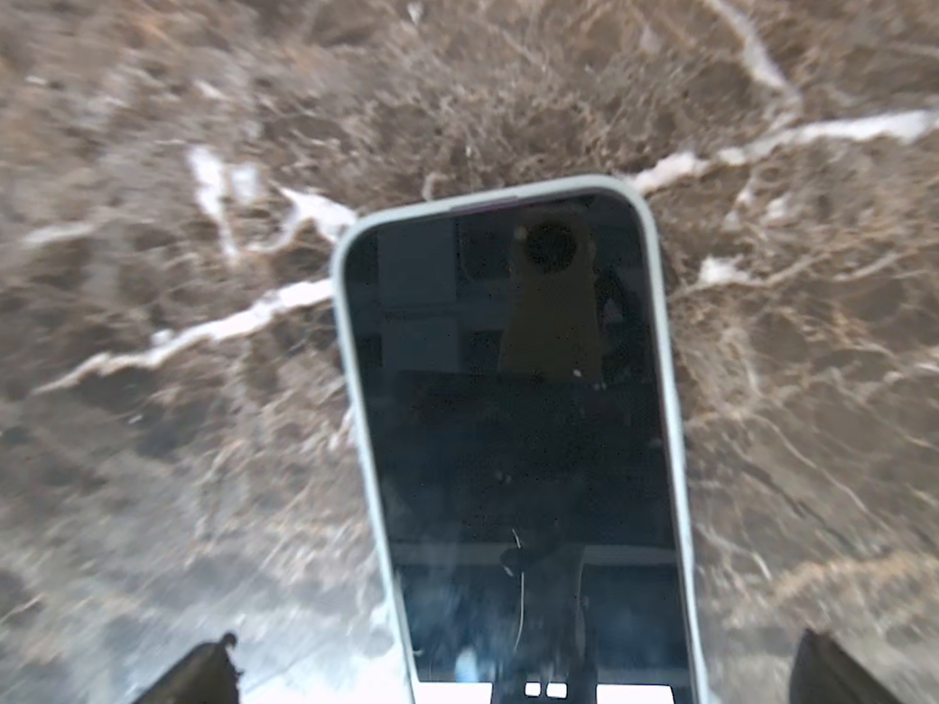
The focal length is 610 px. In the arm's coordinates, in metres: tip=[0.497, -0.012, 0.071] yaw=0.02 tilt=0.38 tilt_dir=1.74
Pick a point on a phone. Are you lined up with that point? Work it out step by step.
Phone: pixel (519, 504)
Where the gripper would land: (518, 532)
Error right in the picture: about 0.000 m
Error up in the picture: about 0.007 m
Picture right, in the arm's axes = (cos(yaw), sin(yaw)) = (cos(0.02), sin(0.02)) = (1.000, 0.020)
Picture up, in the arm's axes = (-sin(yaw), cos(yaw)) = (-0.020, 1.000)
Move = error right * picture right + error up * picture up = 0.000 * (1.000, 0.020) + 0.007 * (-0.020, 1.000) = (0.000, 0.007) m
New position = tip + move = (0.497, -0.012) + (0.000, 0.007) = (0.497, -0.005) m
Length of the move = sqrt(0.000^2 + 0.007^2) = 0.007 m
Lined up (within 0.02 m)? 0.007 < 0.02, so yes
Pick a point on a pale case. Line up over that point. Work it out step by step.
Pale case: pixel (676, 448)
Where the gripper would land: (518, 532)
Error right in the picture: about 0.036 m
Error up in the picture: about 0.020 m
Picture right, in the arm's axes = (cos(yaw), sin(yaw)) = (cos(0.02), sin(0.02)) = (1.000, 0.020)
Picture up, in the arm's axes = (-sin(yaw), cos(yaw)) = (-0.020, 1.000)
Move = error right * picture right + error up * picture up = 0.036 * (1.000, 0.020) + 0.020 * (-0.020, 1.000) = (0.036, 0.021) m
New position = tip + move = (0.497, -0.012) + (0.036, 0.021) = (0.533, 0.009) m
Length of the move = sqrt(0.036^2 + 0.021^2) = 0.042 m
Lined up before moving (within 0.02 m)? 0.042 >= 0.02, so no
